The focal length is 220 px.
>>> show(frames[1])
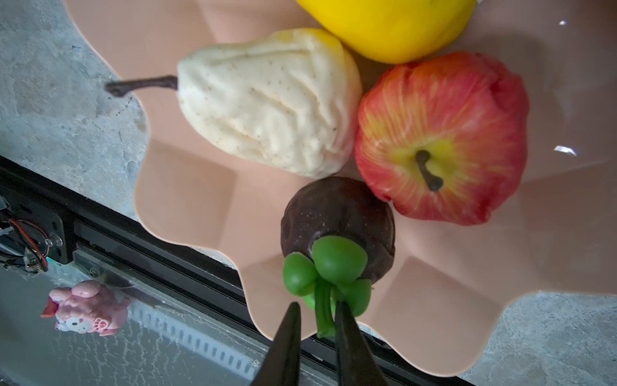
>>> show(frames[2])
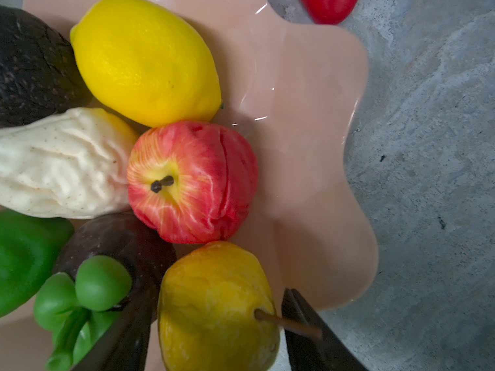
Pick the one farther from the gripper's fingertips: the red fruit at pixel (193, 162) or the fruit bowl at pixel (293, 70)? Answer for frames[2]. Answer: the fruit bowl
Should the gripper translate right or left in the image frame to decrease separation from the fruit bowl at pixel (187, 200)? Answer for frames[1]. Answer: left
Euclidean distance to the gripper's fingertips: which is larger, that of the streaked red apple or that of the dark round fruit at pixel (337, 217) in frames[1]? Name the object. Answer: the streaked red apple
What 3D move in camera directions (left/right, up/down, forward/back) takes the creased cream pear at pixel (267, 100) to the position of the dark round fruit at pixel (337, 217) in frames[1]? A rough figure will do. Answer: 26mm to the right, 41mm down, 16mm forward
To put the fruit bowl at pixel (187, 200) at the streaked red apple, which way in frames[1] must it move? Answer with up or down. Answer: up
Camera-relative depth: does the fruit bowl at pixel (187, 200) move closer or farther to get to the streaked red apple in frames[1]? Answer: closer
